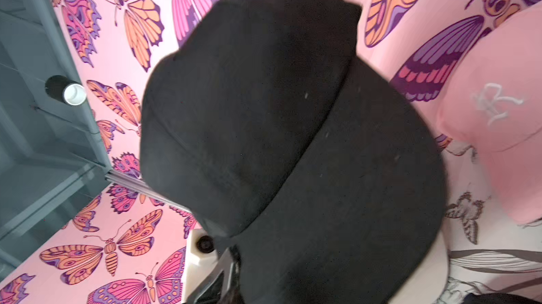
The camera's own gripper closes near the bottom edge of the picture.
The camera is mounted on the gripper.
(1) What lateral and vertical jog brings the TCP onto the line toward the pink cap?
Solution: right: 9.0 in, up: 1.8 in
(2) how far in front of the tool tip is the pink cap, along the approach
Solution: about 6.5 in
